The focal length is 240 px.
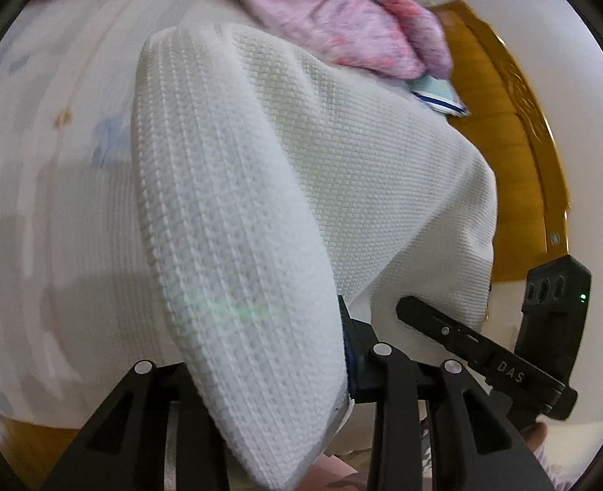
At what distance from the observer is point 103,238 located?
9.39 inches

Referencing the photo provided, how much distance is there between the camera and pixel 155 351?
0.255m

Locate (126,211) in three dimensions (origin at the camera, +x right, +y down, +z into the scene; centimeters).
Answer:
(-23.3, -4.6, 25.9)

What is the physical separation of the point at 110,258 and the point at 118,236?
0.031 m

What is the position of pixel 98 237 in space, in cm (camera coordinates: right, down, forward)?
(-26.4, -1.2, 23.5)

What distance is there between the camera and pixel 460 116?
97.4cm

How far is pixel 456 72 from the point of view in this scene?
0.933 m

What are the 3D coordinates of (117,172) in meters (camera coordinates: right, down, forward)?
(-0.252, -0.101, 0.251)

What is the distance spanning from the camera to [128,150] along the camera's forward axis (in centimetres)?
25.1

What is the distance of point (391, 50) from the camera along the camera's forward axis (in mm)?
550

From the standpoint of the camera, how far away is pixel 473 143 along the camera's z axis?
955 mm

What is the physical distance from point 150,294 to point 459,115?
1464 mm

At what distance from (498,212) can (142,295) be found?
135.6 centimetres

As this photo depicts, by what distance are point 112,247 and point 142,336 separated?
4.81 inches

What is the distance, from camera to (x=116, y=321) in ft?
0.765

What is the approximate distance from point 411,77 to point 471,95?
0.637 metres

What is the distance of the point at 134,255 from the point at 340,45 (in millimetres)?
703

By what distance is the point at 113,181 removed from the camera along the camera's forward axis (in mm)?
249
